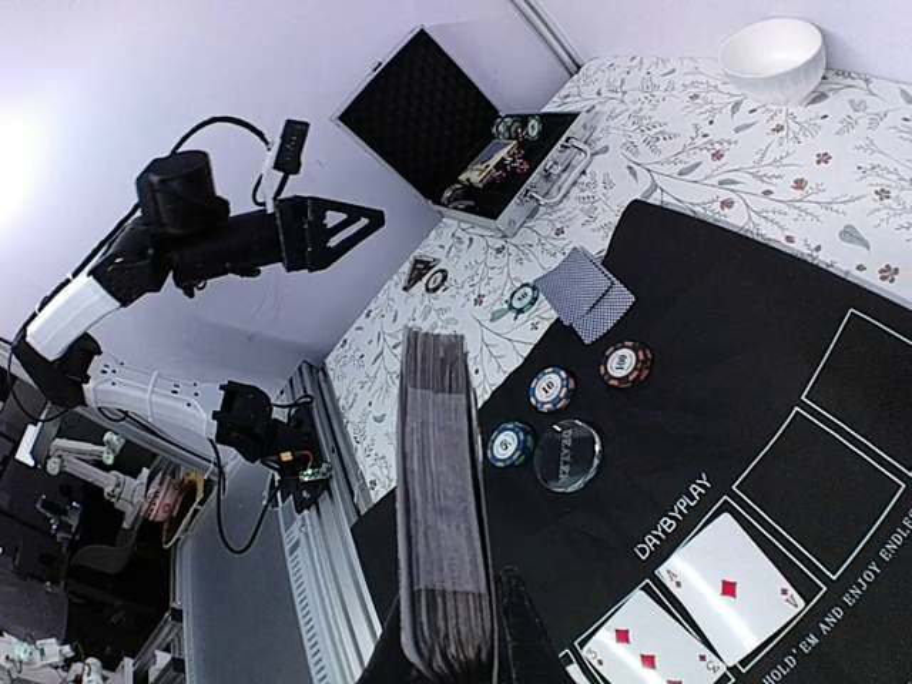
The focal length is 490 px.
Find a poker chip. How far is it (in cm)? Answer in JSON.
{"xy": [552, 388], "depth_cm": 42.3}
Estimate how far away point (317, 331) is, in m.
0.84
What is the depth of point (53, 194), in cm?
54.5
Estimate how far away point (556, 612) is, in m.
0.32
